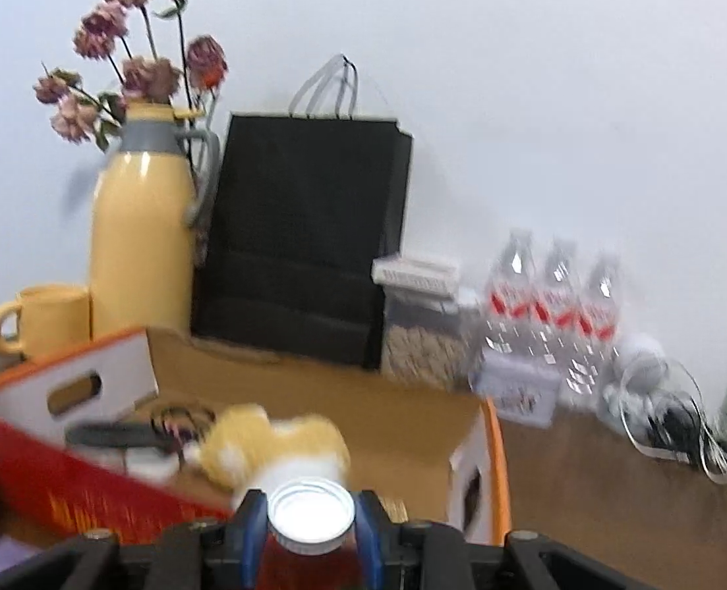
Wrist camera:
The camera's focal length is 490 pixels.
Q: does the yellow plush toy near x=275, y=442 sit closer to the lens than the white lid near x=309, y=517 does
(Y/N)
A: N
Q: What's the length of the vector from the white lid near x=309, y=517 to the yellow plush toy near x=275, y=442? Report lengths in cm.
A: approximately 17.4 centimeters
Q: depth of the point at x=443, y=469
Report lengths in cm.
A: approximately 39.7 centimeters
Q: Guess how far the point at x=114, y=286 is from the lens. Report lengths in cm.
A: approximately 53.6 centimeters
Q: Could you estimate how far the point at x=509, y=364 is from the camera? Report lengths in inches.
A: approximately 22.1 inches
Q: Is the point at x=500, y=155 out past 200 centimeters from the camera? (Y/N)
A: N
